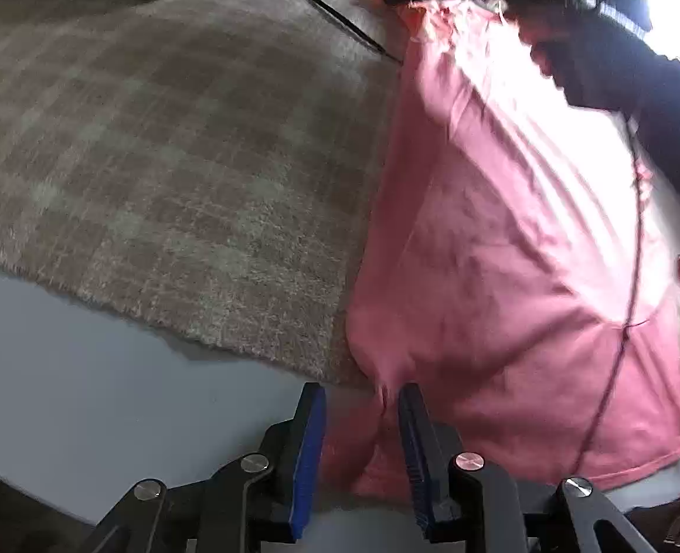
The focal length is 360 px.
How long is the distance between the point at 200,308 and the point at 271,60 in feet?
0.524

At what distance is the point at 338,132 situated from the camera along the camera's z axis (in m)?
0.190

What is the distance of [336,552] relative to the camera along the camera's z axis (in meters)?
0.115

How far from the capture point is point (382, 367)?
0.148 m

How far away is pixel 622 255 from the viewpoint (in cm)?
27.6

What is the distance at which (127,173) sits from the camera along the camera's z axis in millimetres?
138

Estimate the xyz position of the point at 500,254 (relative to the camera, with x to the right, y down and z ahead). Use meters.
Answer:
(0.091, -0.013, 0.190)

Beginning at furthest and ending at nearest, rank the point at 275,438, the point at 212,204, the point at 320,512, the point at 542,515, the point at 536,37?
the point at 536,37 > the point at 212,204 > the point at 320,512 > the point at 275,438 > the point at 542,515

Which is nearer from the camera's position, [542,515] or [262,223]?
[542,515]

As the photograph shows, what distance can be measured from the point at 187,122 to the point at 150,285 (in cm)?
8.6

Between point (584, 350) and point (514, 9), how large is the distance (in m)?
0.250

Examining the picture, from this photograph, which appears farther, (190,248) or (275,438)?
(190,248)

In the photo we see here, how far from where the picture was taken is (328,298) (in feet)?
0.508

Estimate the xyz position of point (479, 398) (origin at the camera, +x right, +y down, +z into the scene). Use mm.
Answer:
(67, 58, 156)

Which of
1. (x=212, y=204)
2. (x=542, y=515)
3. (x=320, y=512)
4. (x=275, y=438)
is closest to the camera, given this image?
(x=542, y=515)

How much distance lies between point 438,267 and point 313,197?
0.229ft

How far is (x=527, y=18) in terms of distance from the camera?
0.600 ft

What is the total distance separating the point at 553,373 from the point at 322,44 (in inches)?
10.42

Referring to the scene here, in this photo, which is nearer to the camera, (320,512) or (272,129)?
(320,512)

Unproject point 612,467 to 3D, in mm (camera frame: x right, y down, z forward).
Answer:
(196, 137, 176)

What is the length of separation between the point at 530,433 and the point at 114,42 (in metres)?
0.337

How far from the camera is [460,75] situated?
0.832 ft

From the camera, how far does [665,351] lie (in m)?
0.257
